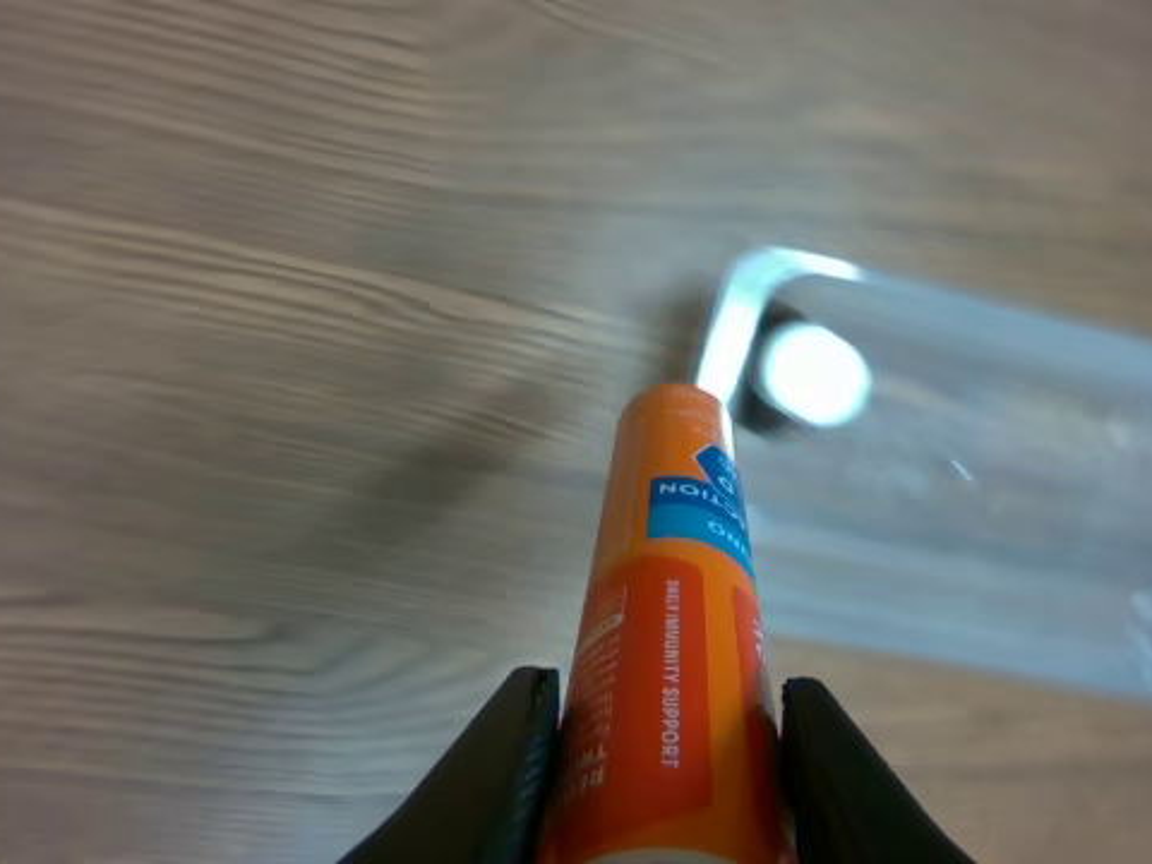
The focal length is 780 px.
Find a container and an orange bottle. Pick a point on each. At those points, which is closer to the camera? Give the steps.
Container: at (1105, 512), depth ≈ 40.6 cm
Orange bottle: at (663, 800), depth ≈ 7.2 cm
Compare the depths: 7.2 < 40.6
Closer to the camera: orange bottle
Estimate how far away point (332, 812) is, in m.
0.359
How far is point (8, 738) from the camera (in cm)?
33.3
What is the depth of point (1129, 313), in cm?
39.6
